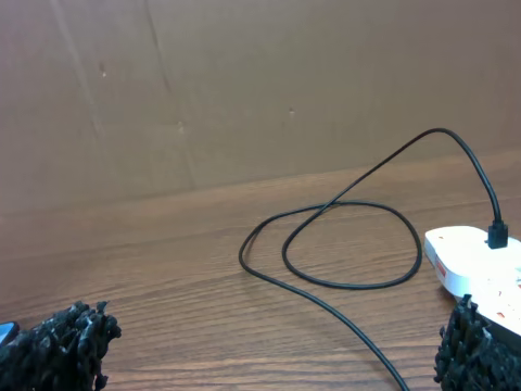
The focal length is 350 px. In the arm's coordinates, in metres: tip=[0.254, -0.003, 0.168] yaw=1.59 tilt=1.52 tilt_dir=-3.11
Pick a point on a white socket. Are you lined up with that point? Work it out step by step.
White socket: at (507, 288)
Where the gripper would land if lowered straight down: below the picture
Error right in the picture: about 0.162 m
Error up in the picture: about 0.147 m
Picture right, in the arm's axes = (cos(yaw), sin(yaw)) = (cos(1.59), sin(1.59)) = (-0.019, 1.000)
Picture up, in the arm's axes = (-sin(yaw), cos(yaw)) = (-1.000, -0.019)
Move = error right * picture right + error up * picture up = 0.162 * (-0.019, 1.000) + 0.147 * (-1.000, -0.019) = (-0.150, 0.159) m
Target = tip + move = (0.254, -0.003) + (-0.150, 0.159) = (0.104, 0.156) m
Distance to move = sqrt((-0.150)^2 + 0.159^2) = 0.219 m
Lined up (within 0.02 m)? 0.219 >= 0.02, so no
